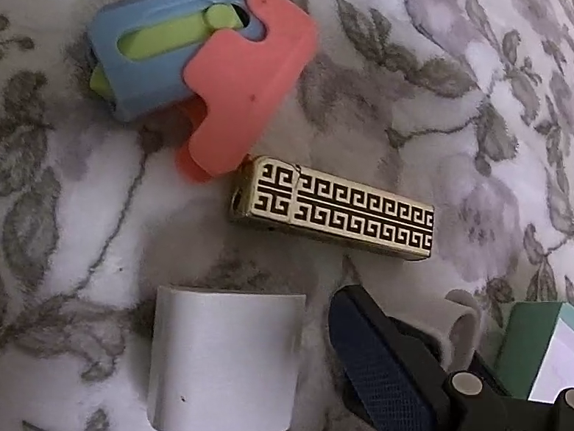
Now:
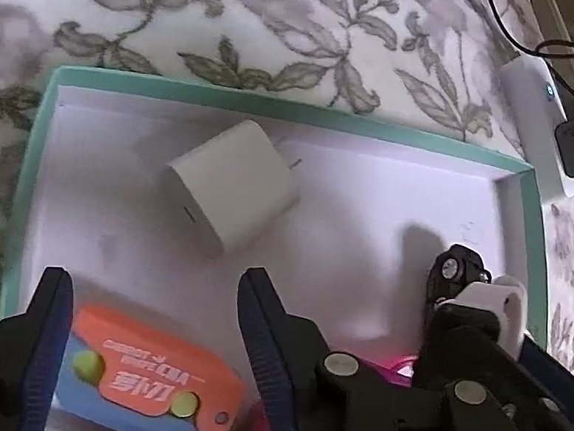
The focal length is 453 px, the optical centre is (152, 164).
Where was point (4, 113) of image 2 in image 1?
[492, 301]
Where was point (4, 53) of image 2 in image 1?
[502, 240]
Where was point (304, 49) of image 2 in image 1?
out of view
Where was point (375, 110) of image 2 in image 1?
out of view
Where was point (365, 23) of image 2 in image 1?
out of view
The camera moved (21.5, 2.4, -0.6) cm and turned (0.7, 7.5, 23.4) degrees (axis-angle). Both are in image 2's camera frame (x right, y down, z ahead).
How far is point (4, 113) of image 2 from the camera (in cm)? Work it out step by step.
In image 1: (492, 301)
Lens distortion: too large to triangulate
Estimated depth ≈ 18.8 cm
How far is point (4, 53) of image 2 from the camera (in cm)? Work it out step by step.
In image 1: (502, 240)
Lens distortion: too large to triangulate
Estimated depth ≈ 19.6 cm
